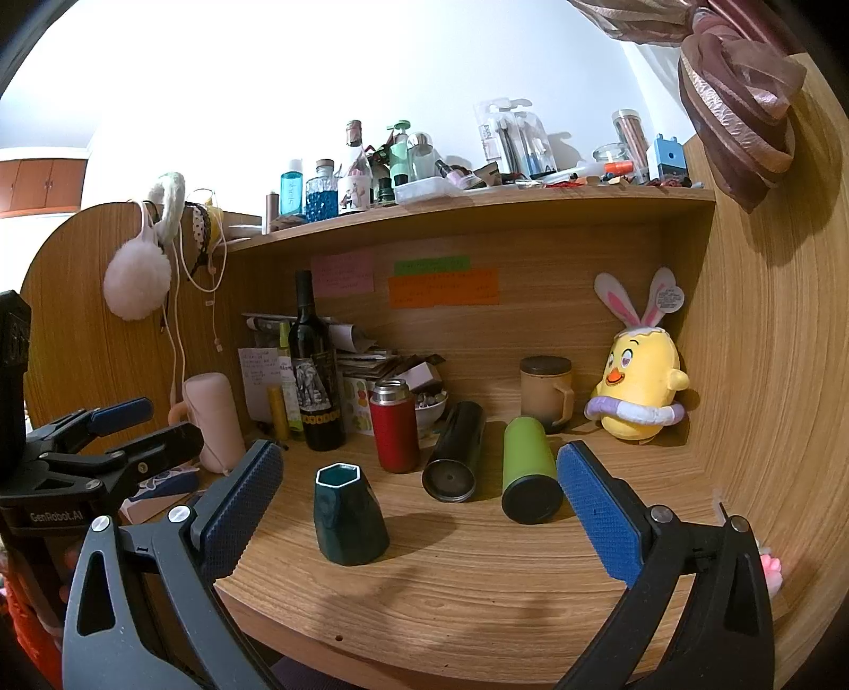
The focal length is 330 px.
A gripper closing on the red flask needs an opening of about 5.8 cm.
The actual distance between the wine bottle located at 311,348 and the red flask located at 393,403 is close to 16.7 cm.
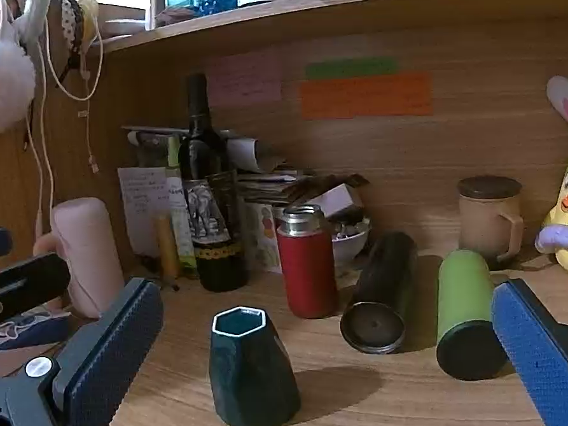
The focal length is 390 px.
The actual distance between the wine bottle located at 207,174 and the red flask located at 302,234 is close to 16.0 cm.
